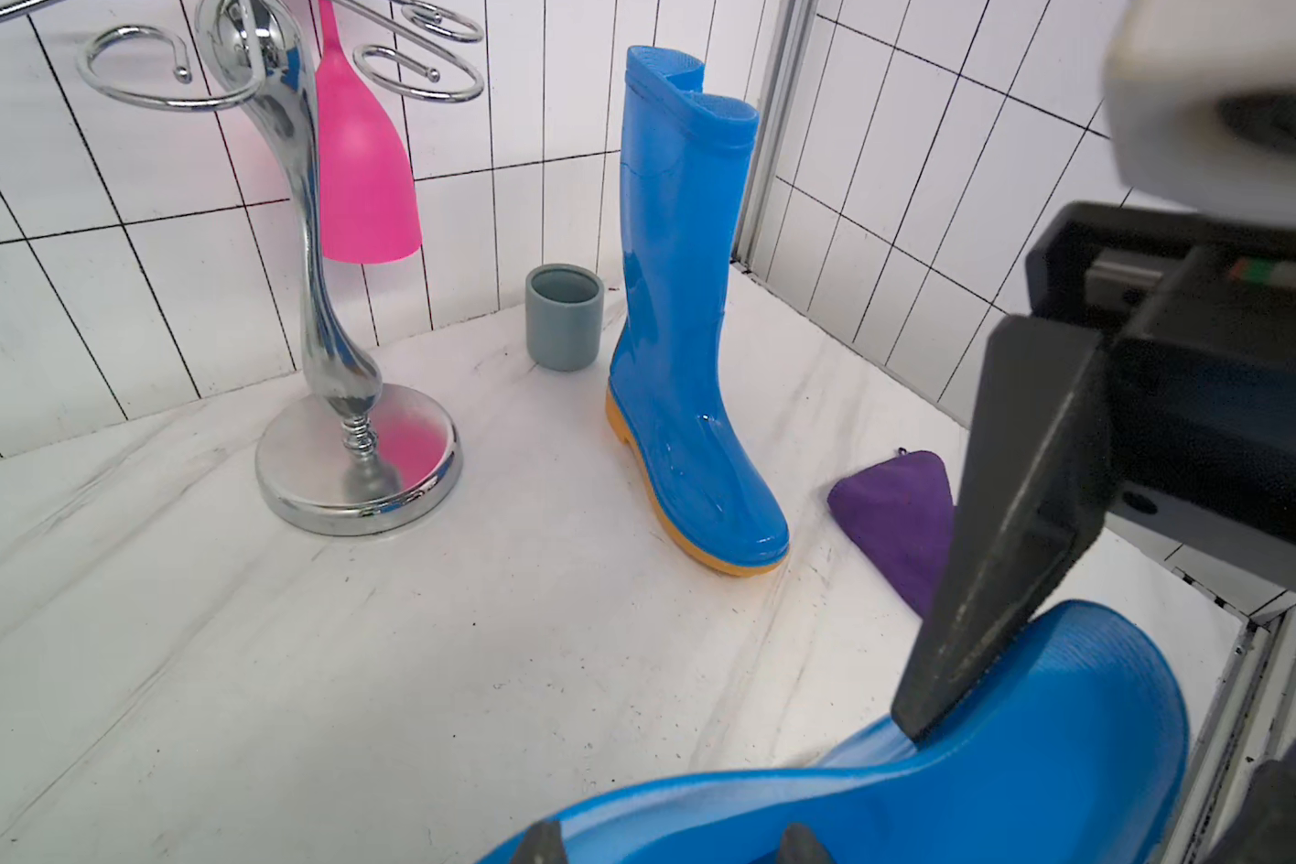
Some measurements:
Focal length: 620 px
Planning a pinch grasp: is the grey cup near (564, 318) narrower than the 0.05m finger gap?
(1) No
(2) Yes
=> (1) No
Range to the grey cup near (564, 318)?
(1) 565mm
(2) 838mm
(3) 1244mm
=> (1) 565mm
